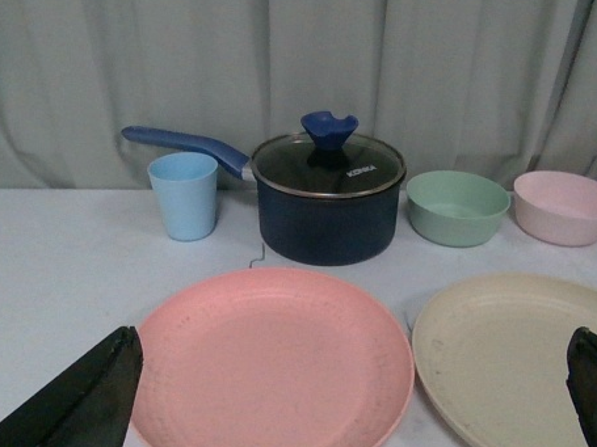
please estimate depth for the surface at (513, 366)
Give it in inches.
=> about 16.8 inches
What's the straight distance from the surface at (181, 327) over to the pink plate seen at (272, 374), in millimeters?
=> about 94 millimeters
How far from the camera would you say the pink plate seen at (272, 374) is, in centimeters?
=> about 42.8 centimeters
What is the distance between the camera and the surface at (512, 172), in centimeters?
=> about 68.4 centimeters
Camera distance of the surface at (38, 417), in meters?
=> about 0.073 meters
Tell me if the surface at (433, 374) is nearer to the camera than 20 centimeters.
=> no
